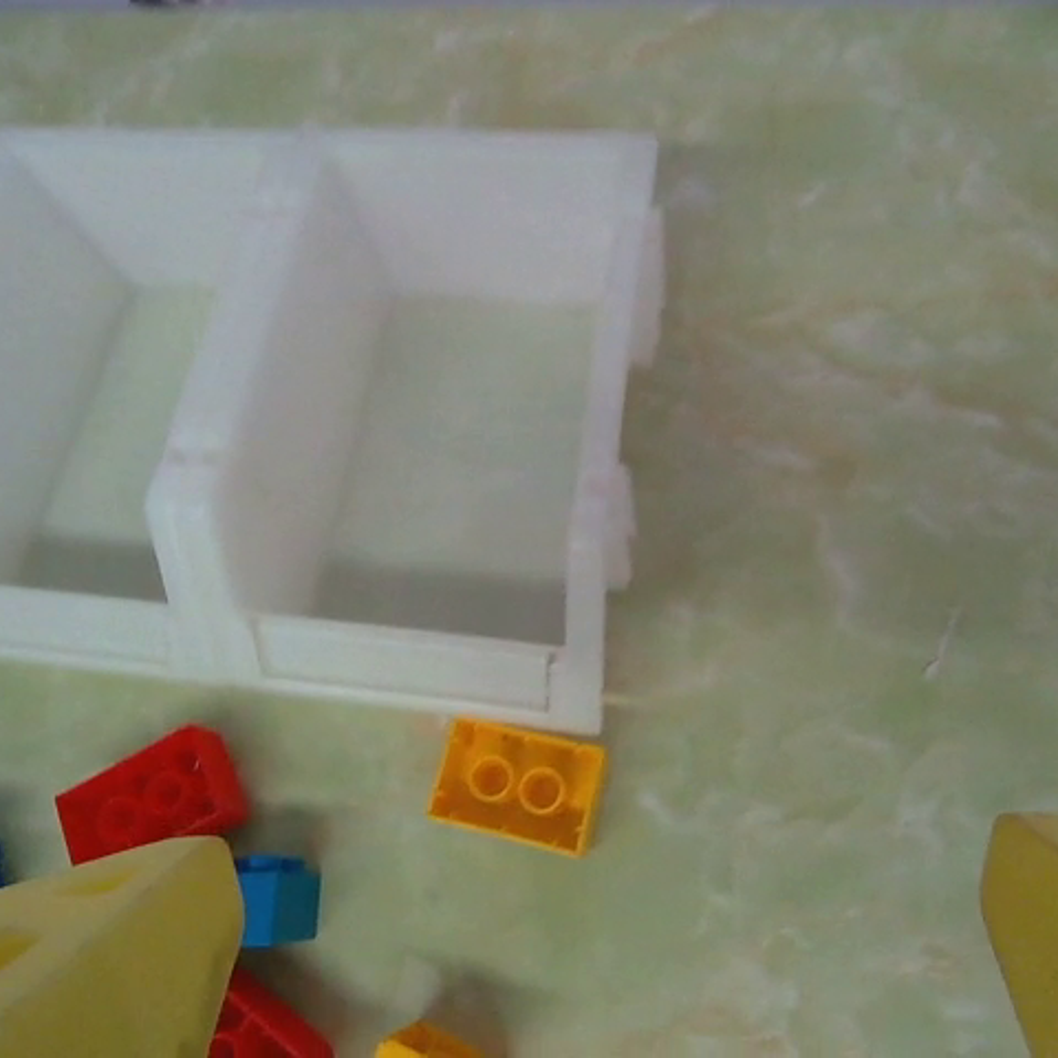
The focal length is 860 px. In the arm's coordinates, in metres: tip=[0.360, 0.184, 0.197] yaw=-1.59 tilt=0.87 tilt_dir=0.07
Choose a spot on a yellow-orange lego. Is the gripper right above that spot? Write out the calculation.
Yellow-orange lego: at (514, 783)
Spot straight below the gripper: (680, 904)
Gap right in the image ≈ -0.047 m
Gap up in the image ≈ 0.035 m
Image right, in the arm's axes = (cos(yaw), sin(yaw)) = (cos(-1.59), sin(-1.59)) = (-0.019, -1.000)
Image up, in the arm's axes = (-sin(yaw), cos(yaw)) = (1.000, -0.019)
Move = gap right * image right + gap up * image up = -0.047 * (-0.019, -1.000) + 0.035 * (1.000, -0.019) = (0.036, 0.046) m
Goal = tip + move = (0.360, 0.184) + (0.036, 0.046) = (0.396, 0.230) m
Distance to move = sqrt(0.036^2 + 0.046^2) = 0.058 m
Lined up (within 0.02 m)? 0.058 >= 0.02, so no
